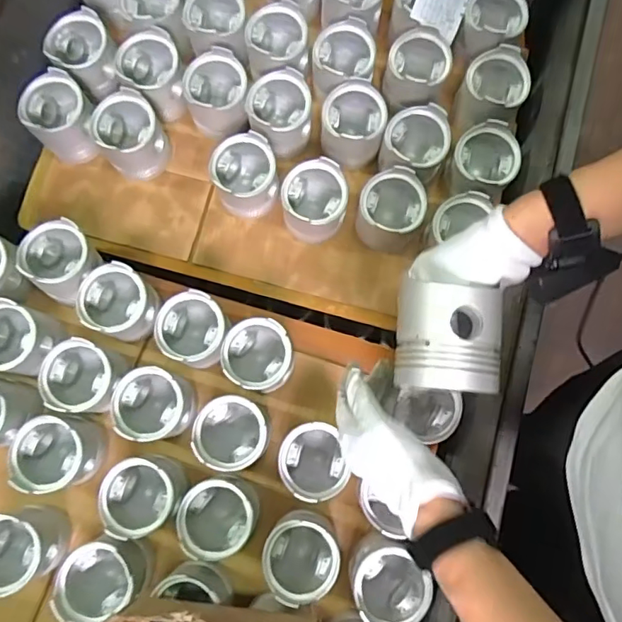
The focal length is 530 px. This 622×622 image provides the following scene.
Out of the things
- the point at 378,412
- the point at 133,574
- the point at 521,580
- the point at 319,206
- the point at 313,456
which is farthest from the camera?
the point at 319,206

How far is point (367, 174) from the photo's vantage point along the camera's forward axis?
74.4cm

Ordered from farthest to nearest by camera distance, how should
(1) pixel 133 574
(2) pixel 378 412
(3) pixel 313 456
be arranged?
1. (3) pixel 313 456
2. (1) pixel 133 574
3. (2) pixel 378 412

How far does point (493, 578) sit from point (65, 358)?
530 mm

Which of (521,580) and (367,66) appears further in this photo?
(367,66)

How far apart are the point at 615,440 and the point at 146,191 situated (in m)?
0.64

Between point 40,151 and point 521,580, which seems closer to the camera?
point 521,580

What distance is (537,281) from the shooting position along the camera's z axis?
44.6cm

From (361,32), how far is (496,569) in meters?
0.65

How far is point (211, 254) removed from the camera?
28.78 inches

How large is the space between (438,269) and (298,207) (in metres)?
0.31

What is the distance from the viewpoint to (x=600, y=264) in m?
0.44

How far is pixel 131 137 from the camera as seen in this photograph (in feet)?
2.37

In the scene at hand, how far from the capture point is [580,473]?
397 millimetres

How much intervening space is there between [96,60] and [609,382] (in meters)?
0.70

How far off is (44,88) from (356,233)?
46.0 centimetres

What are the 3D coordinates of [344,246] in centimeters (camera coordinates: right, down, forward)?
(4.6, -8.9, 72.9)

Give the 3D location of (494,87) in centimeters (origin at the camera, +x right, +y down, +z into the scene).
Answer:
(26.0, -31.8, 74.6)

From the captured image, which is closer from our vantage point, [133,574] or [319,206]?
[133,574]

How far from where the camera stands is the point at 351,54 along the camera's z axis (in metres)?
0.73

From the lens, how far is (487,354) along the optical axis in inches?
16.25

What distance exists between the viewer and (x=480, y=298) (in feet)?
1.34

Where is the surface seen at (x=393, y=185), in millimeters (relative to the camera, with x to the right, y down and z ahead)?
(109, -166, 691)
